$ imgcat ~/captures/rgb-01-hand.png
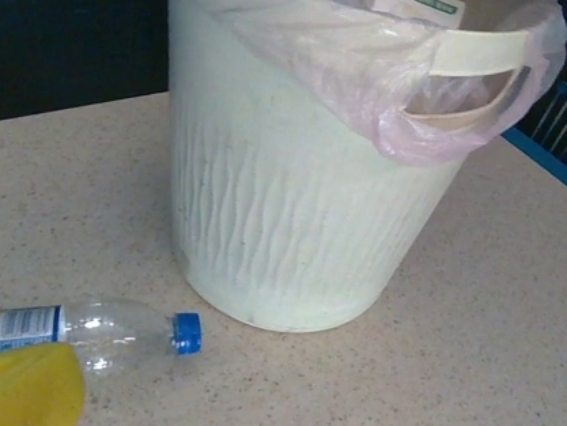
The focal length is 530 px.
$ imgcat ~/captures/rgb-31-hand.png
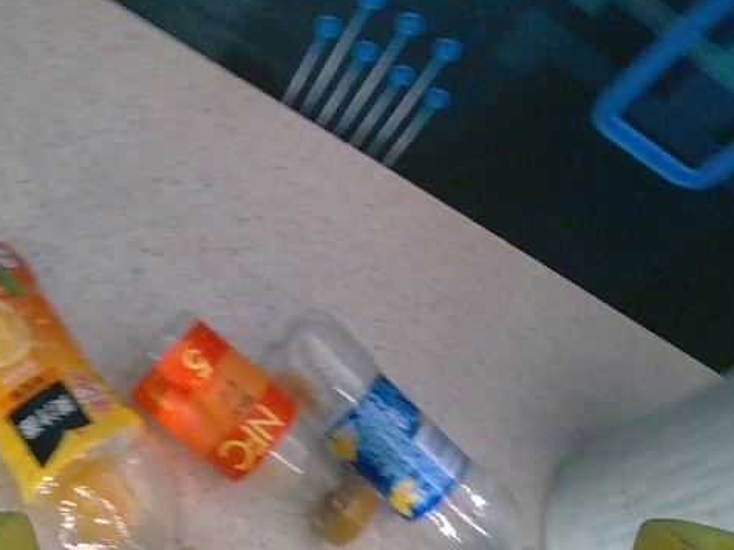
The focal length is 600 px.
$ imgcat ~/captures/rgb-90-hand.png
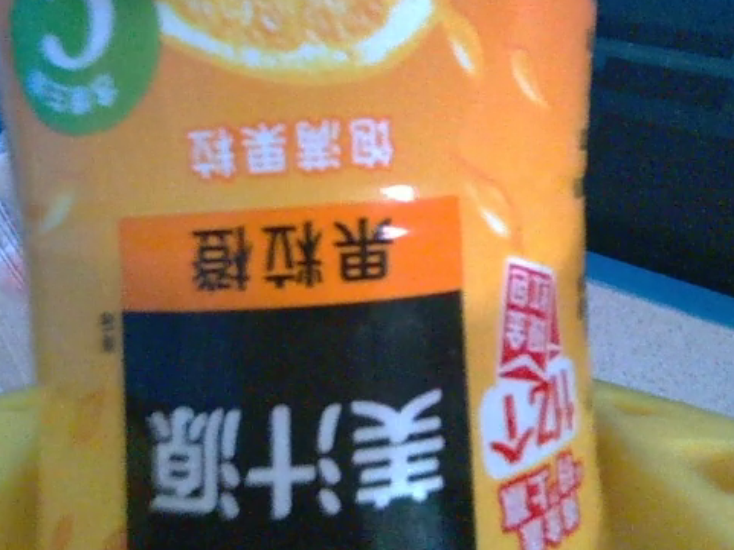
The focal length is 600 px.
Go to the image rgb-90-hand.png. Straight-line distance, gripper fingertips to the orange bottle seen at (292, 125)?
5.5 cm

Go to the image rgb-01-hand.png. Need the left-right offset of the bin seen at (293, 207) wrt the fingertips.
Left 3.1 cm

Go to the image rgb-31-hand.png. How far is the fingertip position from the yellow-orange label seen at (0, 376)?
23.4 cm

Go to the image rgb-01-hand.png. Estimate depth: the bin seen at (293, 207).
33.9 cm

